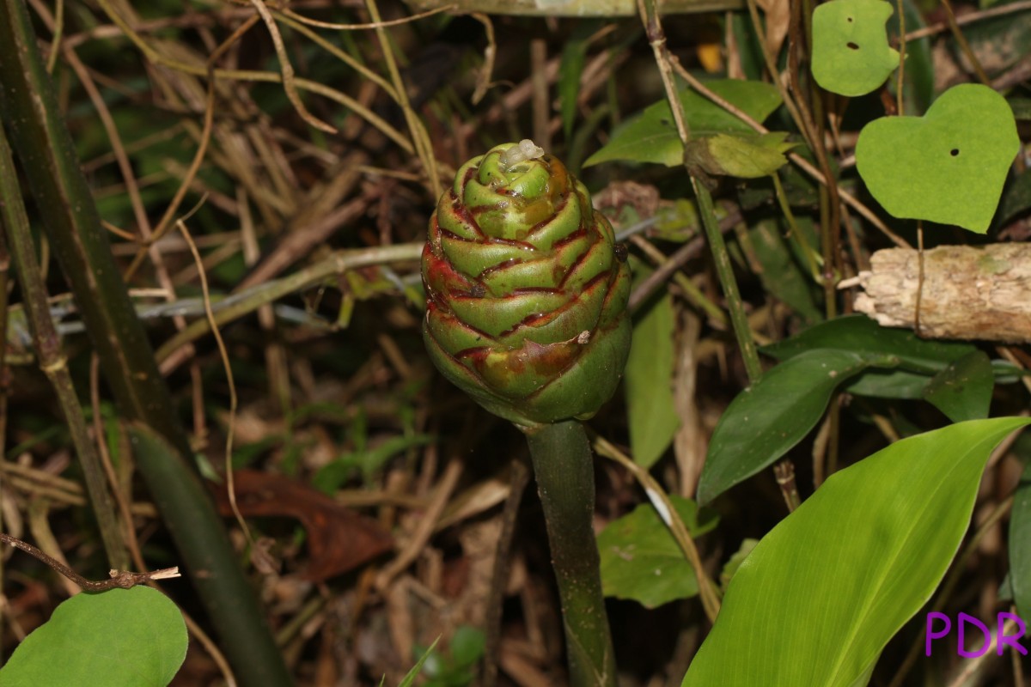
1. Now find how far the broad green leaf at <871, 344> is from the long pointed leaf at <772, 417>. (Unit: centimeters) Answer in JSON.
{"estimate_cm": 4.8}
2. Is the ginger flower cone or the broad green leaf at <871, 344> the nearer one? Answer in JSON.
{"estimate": "ginger flower cone"}
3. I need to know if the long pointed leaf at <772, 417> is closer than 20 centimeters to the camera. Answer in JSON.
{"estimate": false}
